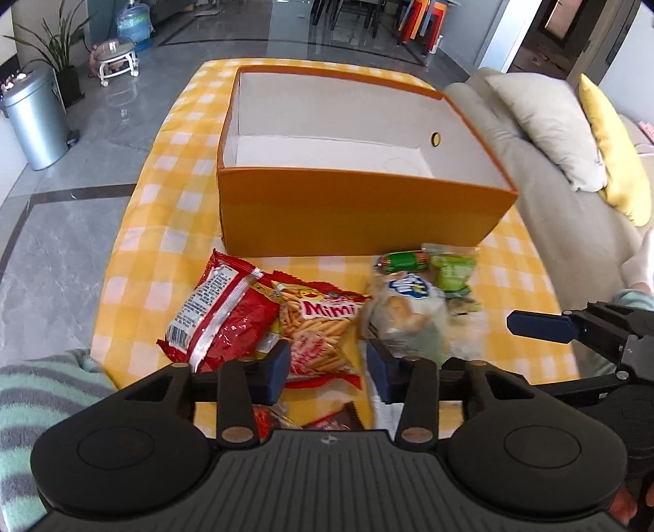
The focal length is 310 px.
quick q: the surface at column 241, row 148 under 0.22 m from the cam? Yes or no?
no
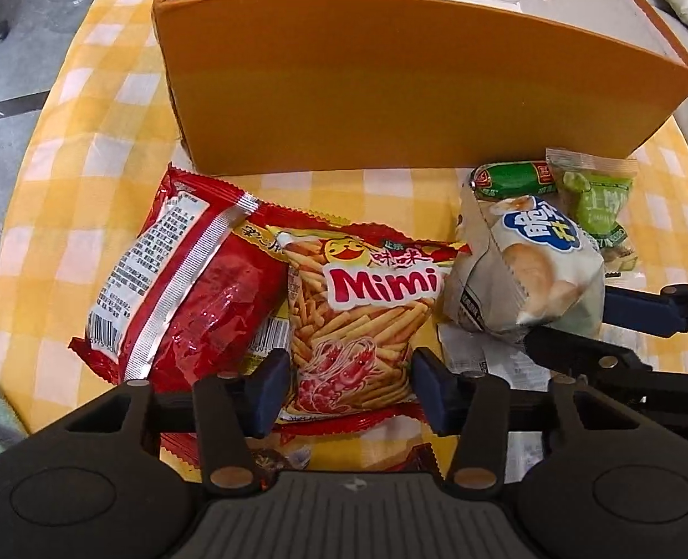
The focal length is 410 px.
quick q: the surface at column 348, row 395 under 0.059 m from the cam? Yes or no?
no
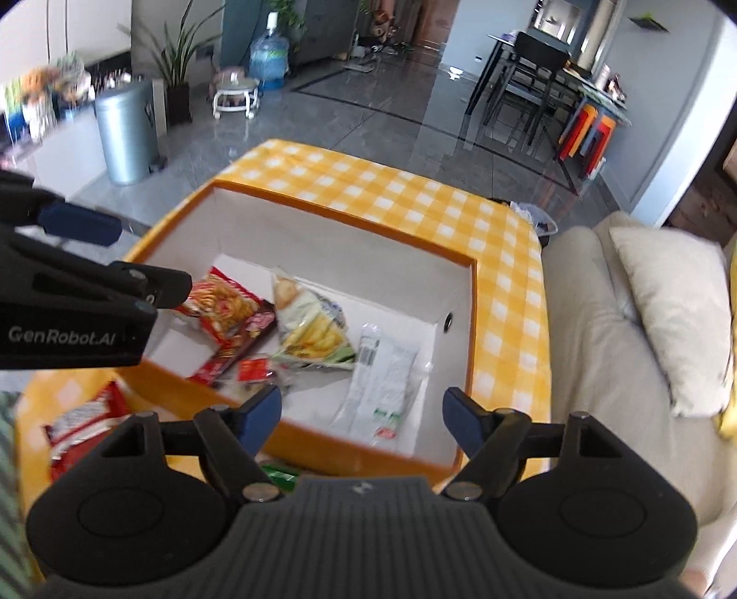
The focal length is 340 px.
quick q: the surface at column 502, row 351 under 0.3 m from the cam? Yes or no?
no
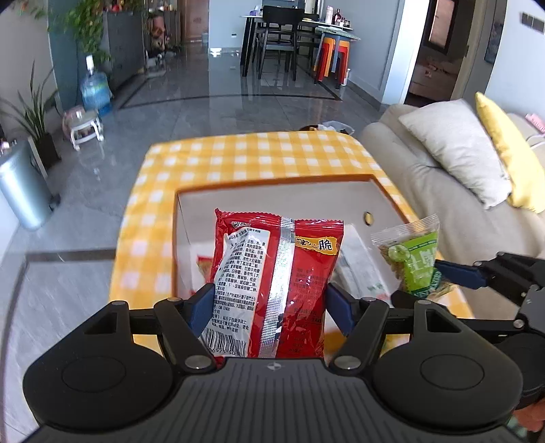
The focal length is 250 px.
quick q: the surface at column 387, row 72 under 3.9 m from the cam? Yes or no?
yes
